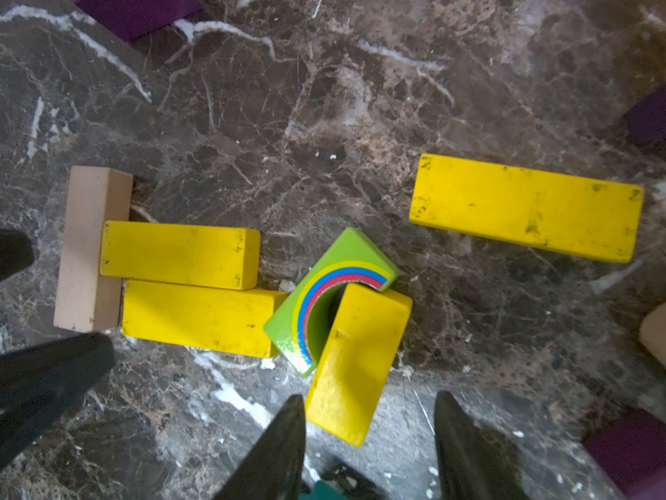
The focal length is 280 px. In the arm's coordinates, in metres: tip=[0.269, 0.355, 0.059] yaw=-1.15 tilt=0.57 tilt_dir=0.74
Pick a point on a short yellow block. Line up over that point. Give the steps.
Short yellow block: pixel (359, 359)
Going straight down, the gripper lands at: (380, 382)
Gap right in the picture ≈ -0.009 m
Gap up in the picture ≈ 0.009 m
Picture right, in the arm's axes = (cos(yaw), sin(yaw)) = (cos(-1.15), sin(-1.15)) = (0.408, -0.913)
Picture up, in the arm's axes = (-sin(yaw), cos(yaw)) = (0.913, 0.408)
Move = gap right × picture right + gap up × picture up = -0.009 × (0.408, -0.913) + 0.009 × (0.913, 0.408) = (0.005, 0.012) m
Target = tip + move = (0.269, 0.355) + (0.005, 0.012) = (0.274, 0.367) m
Distance to move = √(0.005² + 0.012²) = 0.013 m
Lined up before moving (within 0.02 m)? 0.013 < 0.02, so yes
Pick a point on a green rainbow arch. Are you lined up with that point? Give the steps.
Green rainbow arch: pixel (330, 267)
Going straight down, the gripper lands at: (380, 382)
Gap right in the picture ≈ -0.022 m
Gap up in the picture ≈ 0.044 m
Picture right, in the arm's axes = (cos(yaw), sin(yaw)) = (cos(-1.15), sin(-1.15)) = (0.408, -0.913)
Picture up, in the arm's axes = (-sin(yaw), cos(yaw)) = (0.913, 0.408)
Move = gap right × picture right + gap up × picture up = -0.022 × (0.408, -0.913) + 0.044 × (0.913, 0.408) = (0.031, 0.038) m
Target = tip + move = (0.269, 0.355) + (0.031, 0.038) = (0.300, 0.393) m
Distance to move = √(0.031² + 0.038²) = 0.049 m
Lined up (within 0.02 m)? 0.049 ≥ 0.02, so no
